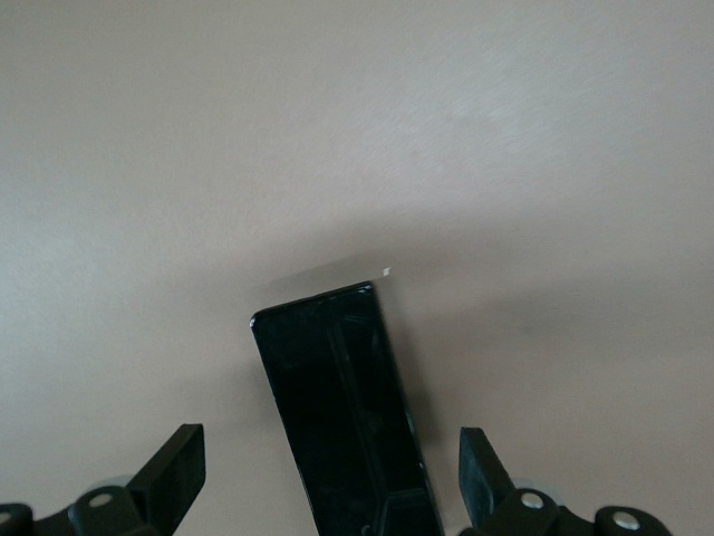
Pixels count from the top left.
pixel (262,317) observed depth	231 mm.
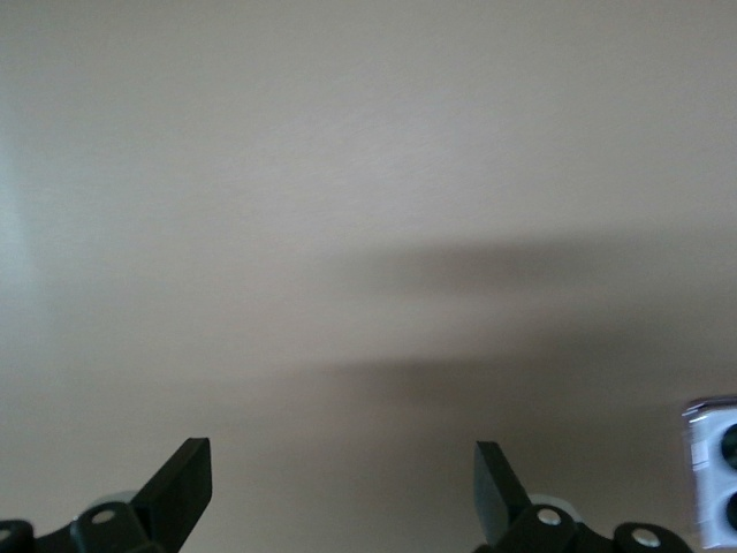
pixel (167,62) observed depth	271 mm.
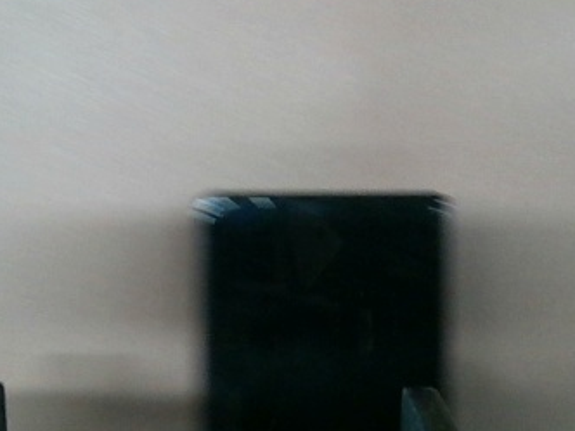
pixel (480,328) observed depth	209 mm.
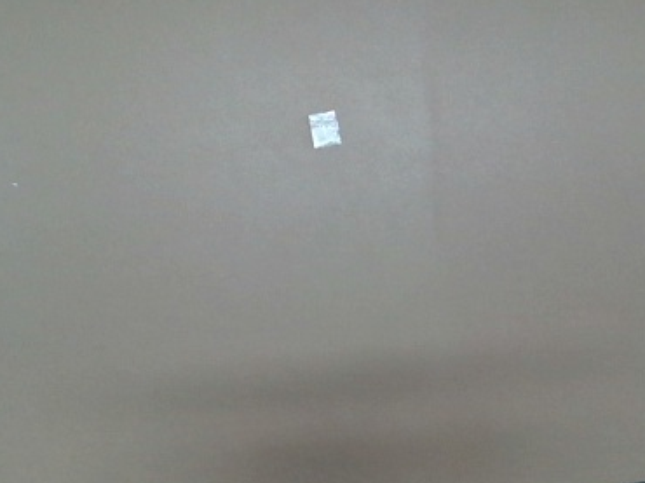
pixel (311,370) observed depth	605 mm.
